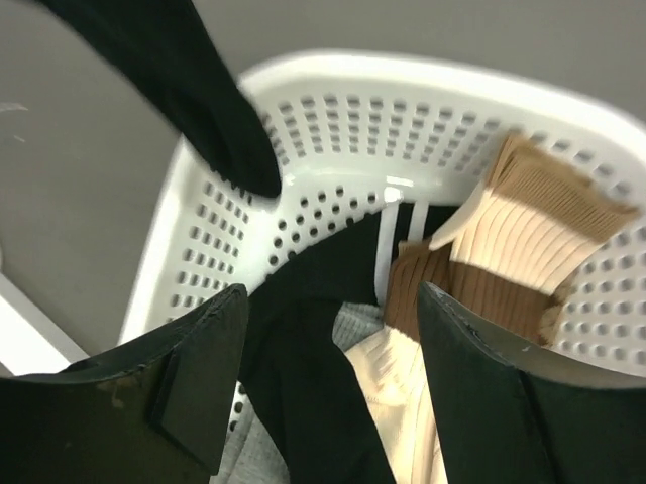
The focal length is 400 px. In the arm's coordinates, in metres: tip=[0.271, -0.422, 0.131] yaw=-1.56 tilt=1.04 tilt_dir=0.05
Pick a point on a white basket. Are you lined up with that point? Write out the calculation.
White basket: pixel (368, 130)
Going straight down, the gripper lands at: (340, 298)
Offset right in the picture: about 0.017 m
Offset up in the picture: about 0.094 m
Picture right, in the arm's axes = (cos(yaw), sin(yaw)) = (cos(-1.56), sin(-1.56)) = (0.011, -1.000)
Picture up, in the arm's axes = (-sin(yaw), cos(yaw)) = (1.000, 0.011)
Move = offset right * picture right + offset up * picture up = 0.017 * (0.011, -1.000) + 0.094 * (1.000, 0.011) = (0.094, -0.016) m
Goal = tip + move = (0.271, -0.422) + (0.094, -0.016) = (0.365, -0.438) m
Length of the move = sqrt(0.094^2 + (-0.016)^2) = 0.095 m
Lined up (within 0.02 m)? 0.095 >= 0.02, so no
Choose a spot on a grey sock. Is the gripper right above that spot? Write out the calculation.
Grey sock: pixel (252, 461)
Going straight down, the gripper lands at: (340, 298)
Offset right in the picture: about -0.054 m
Offset up in the picture: about -0.096 m
Picture right, in the arm's axes = (cos(yaw), sin(yaw)) = (cos(-1.56), sin(-1.56)) = (0.011, -1.000)
Picture up, in the arm's axes = (-sin(yaw), cos(yaw)) = (1.000, 0.011)
Move = offset right * picture right + offset up * picture up = -0.054 * (0.011, -1.000) + (-0.096) * (1.000, 0.011) = (-0.097, 0.053) m
Goal = tip + move = (0.271, -0.422) + (-0.097, 0.053) = (0.174, -0.369) m
Length of the move = sqrt((-0.097)^2 + 0.053^2) = 0.111 m
Lined up (within 0.02 m)? 0.111 >= 0.02, so no
